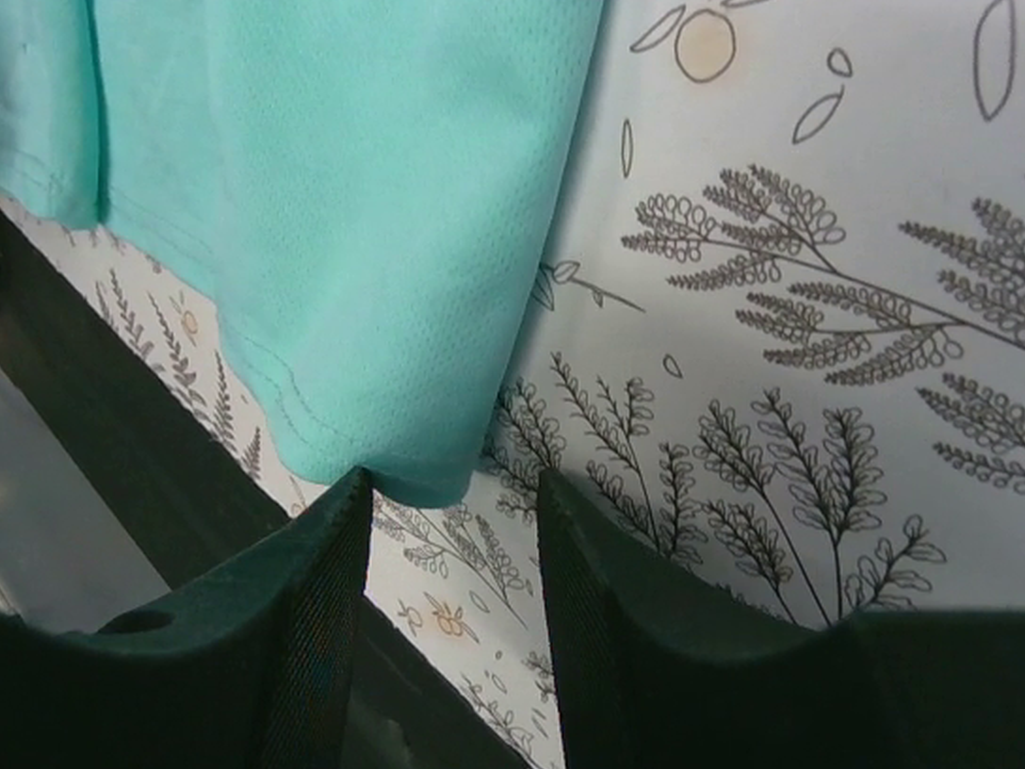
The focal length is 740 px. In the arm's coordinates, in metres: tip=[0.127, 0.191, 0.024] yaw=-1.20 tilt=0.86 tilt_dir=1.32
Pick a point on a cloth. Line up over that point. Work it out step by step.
Cloth: pixel (332, 110)
Going straight down, the gripper lands at: (453, 482)
Gap right in the picture ≈ -0.032 m
Gap up in the picture ≈ 0.069 m
Picture right, in the arm's axes = (cos(yaw), sin(yaw)) = (cos(-1.20), sin(-1.20)) = (0.362, -0.932)
Picture up, in the arm's axes = (-sin(yaw), cos(yaw)) = (0.932, 0.362)
Move = gap right * picture right + gap up * picture up = -0.032 * (0.362, -0.932) + 0.069 * (0.932, 0.362) = (0.053, 0.055) m
Target = tip + move = (0.127, 0.191) + (0.053, 0.055) = (0.180, 0.246) m
Distance to move = sqrt(0.053^2 + 0.055^2) = 0.076 m
Lined up before moving (within 0.02 m)? 0.076 >= 0.02, so no
